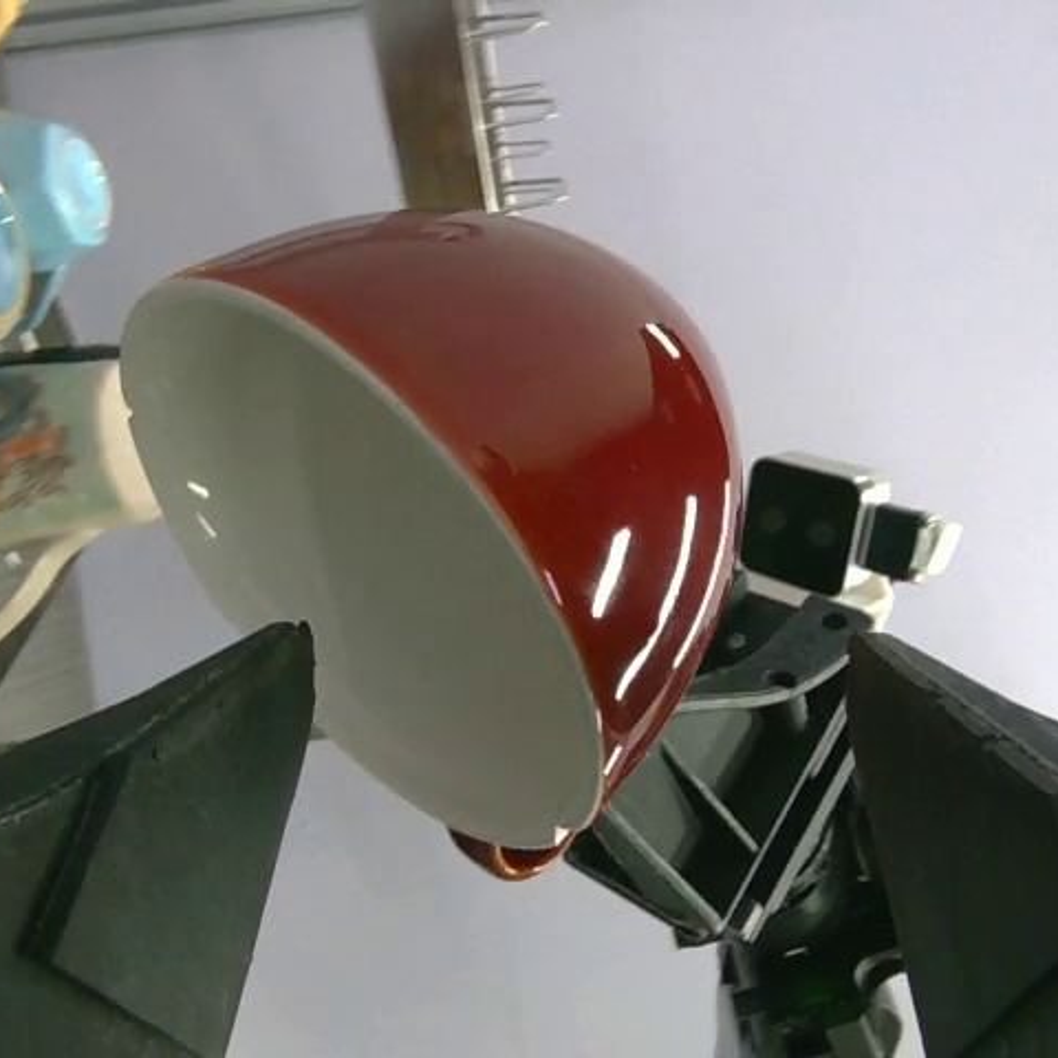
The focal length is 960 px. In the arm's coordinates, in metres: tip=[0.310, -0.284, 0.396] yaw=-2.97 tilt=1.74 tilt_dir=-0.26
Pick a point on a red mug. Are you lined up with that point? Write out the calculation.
Red mug: pixel (426, 358)
Where the gripper would land if lowered vertically: (576, 649)
Offset right in the image ≈ -0.045 m
Offset up in the image ≈ -0.019 m (as if seen from straight overhead; perspective puts the point's pixel above the landing spot)
Image right, in the arm's axes = (cos(yaw), sin(yaw)) = (cos(-2.97), sin(-2.97)) = (-0.985, -0.171)
Image up, in the arm's axes = (-sin(yaw), cos(yaw)) = (0.171, -0.985)
Move = offset right · image right + offset up · image up = -0.045 · (-0.985, -0.171) + (-0.019) · (0.171, -0.985) = (0.041, 0.026) m
Goal = tip + move = (0.310, -0.284) + (0.041, 0.026) = (0.351, -0.258) m
Length of the move = √(0.041² + 0.026²) = 0.049 m
Lined up (within 0.02 m)? 0.049 ≥ 0.02, so no
